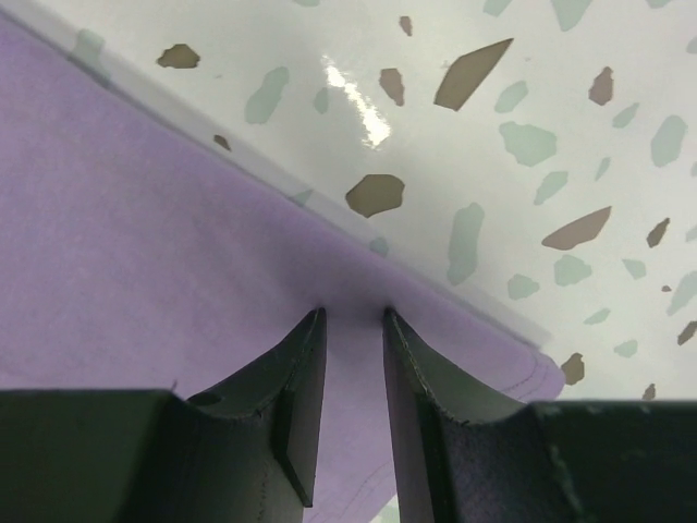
sideways move to the purple cloth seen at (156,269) = left: 2.5 inches
the purple cloth ahead of fingertips along the gripper's pointing direction = 0.2 inches
